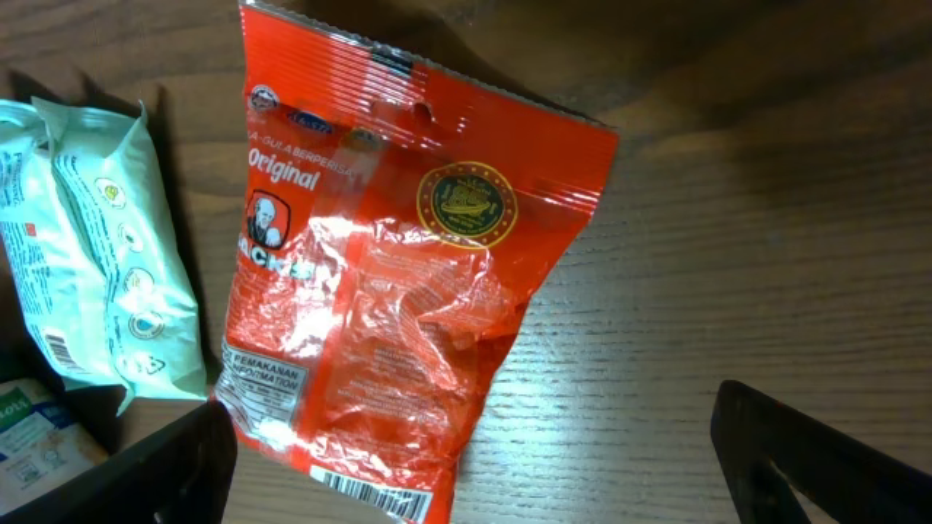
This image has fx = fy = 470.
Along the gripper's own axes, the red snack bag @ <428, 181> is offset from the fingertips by 1.0 cm left, 3.5 cm up and 6.1 cm forward.
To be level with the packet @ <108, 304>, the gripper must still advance 9.3 cm.
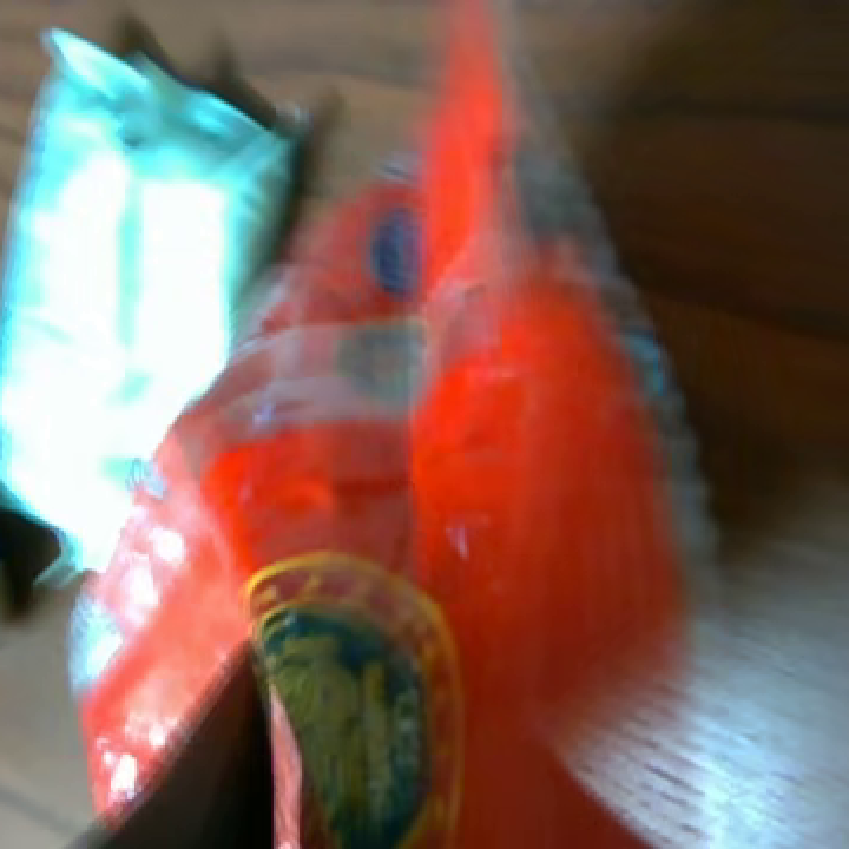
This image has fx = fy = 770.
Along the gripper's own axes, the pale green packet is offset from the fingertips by 4.1 cm left, 5.1 cm up and 9.8 cm forward.
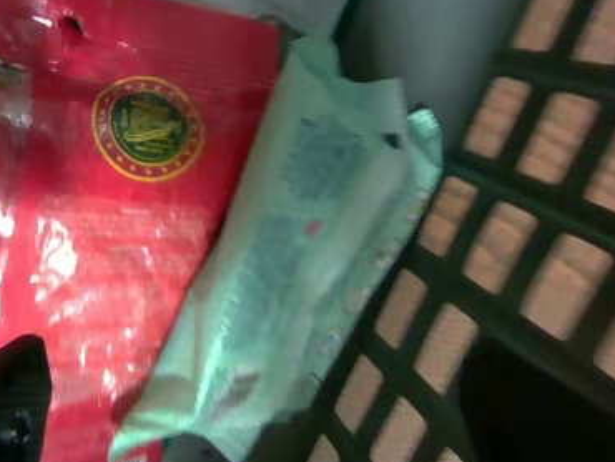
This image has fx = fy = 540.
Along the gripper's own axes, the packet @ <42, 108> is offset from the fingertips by 4.7 cm left, 3.1 cm up and 4.7 cm forward.
